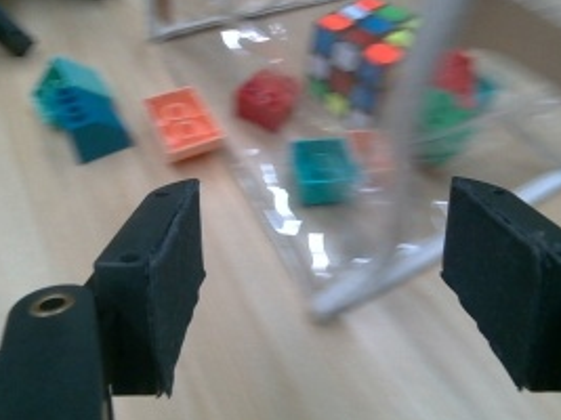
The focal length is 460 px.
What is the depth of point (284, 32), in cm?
36.5
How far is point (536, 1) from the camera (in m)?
0.100
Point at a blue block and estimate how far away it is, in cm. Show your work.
Pixel: (324, 166)
Edge pixels: (321, 139), (328, 201)
Apparent size = sqrt((328 - 321)^2 + (201 - 139)^2) = 62 px
True size ≈ 3.5 cm
Distance from the camera = focal length * true size / apparent size = 460 * 3.5 / 62 = 26.0 cm
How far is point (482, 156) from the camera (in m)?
0.296
